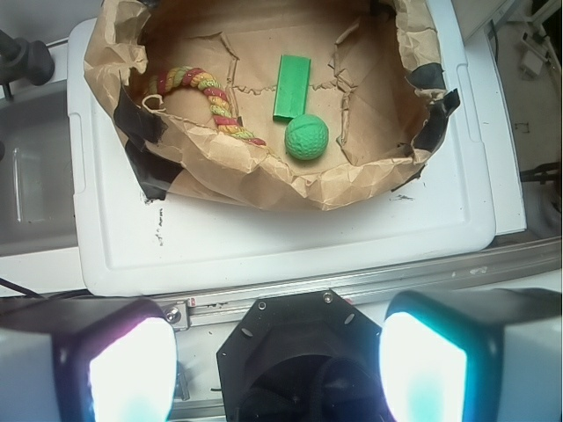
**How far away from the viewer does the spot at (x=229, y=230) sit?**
288 mm

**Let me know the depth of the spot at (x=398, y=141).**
283 mm

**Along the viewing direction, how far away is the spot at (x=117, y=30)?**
188 mm

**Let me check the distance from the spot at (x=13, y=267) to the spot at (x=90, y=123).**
182 mm

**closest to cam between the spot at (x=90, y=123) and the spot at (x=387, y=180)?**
the spot at (x=387, y=180)

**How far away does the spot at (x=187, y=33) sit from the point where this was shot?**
286 mm

